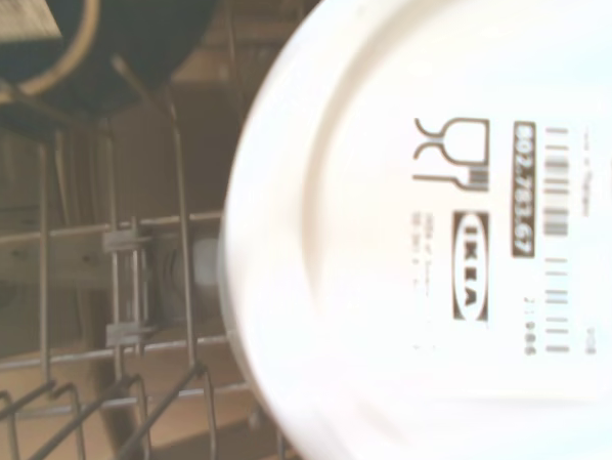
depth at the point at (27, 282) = 32.4 centimeters
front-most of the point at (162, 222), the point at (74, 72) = the point at (74, 72)
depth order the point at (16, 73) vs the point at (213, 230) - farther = the point at (213, 230)
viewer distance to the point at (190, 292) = 27.8 centimeters
